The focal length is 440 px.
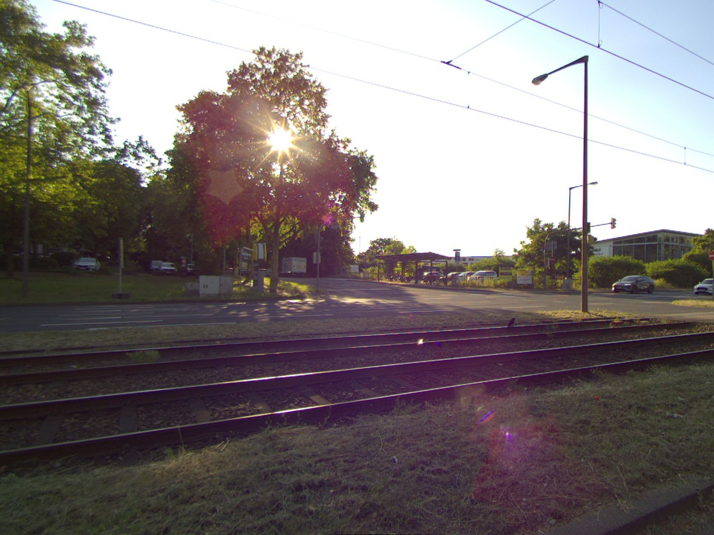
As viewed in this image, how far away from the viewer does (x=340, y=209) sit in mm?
41506

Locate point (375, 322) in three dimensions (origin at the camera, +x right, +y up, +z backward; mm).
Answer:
(531, -1453, -12058)

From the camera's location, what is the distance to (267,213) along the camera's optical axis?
39134 millimetres

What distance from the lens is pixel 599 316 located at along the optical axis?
15621mm

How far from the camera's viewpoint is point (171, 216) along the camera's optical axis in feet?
158

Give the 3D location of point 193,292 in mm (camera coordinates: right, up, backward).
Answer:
(-9792, -1440, -27071)

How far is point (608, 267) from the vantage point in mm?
48294

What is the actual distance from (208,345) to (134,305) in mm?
13330

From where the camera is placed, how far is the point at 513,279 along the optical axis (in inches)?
1711

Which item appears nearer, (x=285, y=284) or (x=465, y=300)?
(x=465, y=300)

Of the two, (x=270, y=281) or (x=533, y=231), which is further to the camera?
(x=533, y=231)

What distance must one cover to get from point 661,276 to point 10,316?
64556mm

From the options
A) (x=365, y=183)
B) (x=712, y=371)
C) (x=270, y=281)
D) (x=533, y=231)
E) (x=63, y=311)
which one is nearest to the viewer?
(x=712, y=371)

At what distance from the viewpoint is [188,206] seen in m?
39.6

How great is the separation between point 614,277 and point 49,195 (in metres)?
54.3

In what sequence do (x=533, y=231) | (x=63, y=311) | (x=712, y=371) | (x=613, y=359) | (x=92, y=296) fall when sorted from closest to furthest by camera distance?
(x=712, y=371), (x=613, y=359), (x=63, y=311), (x=92, y=296), (x=533, y=231)

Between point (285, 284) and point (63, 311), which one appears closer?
point (63, 311)

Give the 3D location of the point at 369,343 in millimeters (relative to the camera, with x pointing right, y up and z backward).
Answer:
(266, -1479, -8850)

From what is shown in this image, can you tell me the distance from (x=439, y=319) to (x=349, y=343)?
405 cm

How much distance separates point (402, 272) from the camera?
185 ft

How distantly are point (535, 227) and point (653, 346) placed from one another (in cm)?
4106

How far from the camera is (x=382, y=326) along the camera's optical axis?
1158 centimetres

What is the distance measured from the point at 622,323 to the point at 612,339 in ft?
12.5
